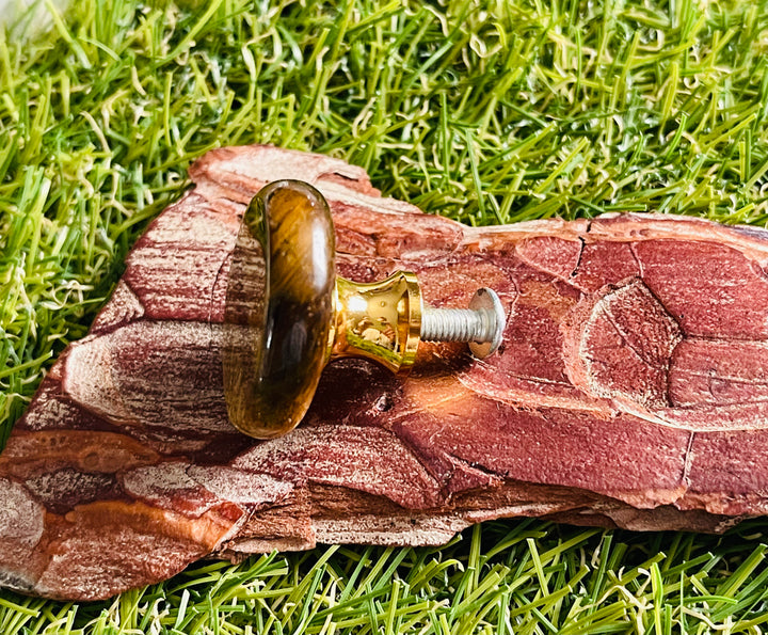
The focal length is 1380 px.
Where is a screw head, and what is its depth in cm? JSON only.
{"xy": [495, 319], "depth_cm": 17.7}
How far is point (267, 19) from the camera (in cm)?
23.1
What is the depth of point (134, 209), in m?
0.212
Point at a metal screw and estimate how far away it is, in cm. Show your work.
Position in the image: (467, 323)
Edges: (421, 327), (506, 320)
Apparent span = sqrt((506 - 421)**2 + (327 - 320)**2) = 85 px
Real span ~ 1.1 cm
Distance = focal length * real span / apparent span = 1380 * 1.1 / 85 = 17.9 cm
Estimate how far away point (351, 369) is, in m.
0.184
